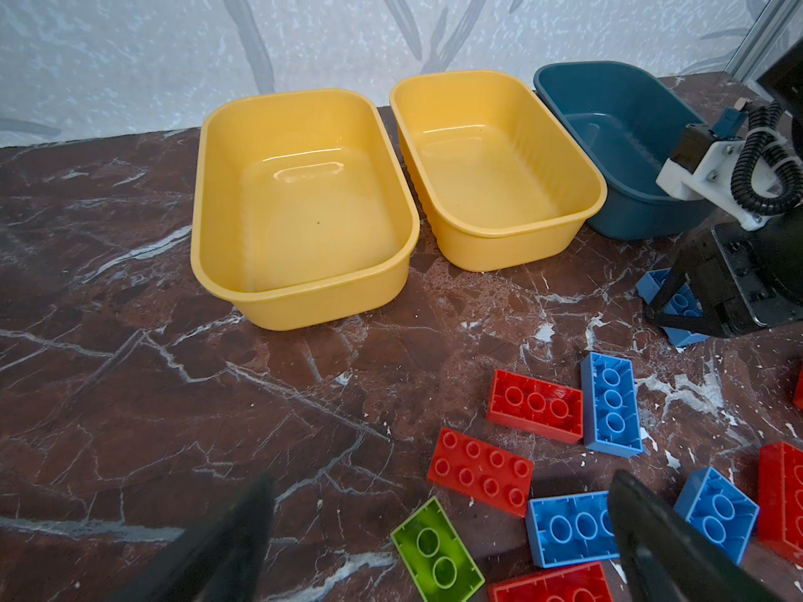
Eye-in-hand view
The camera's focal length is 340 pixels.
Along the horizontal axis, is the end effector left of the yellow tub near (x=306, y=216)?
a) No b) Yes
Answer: a) No
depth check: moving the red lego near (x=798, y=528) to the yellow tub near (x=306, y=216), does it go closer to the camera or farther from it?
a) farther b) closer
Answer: a) farther
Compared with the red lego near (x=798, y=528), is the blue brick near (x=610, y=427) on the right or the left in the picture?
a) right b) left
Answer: b) left
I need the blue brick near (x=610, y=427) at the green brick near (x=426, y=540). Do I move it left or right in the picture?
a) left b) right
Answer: a) left
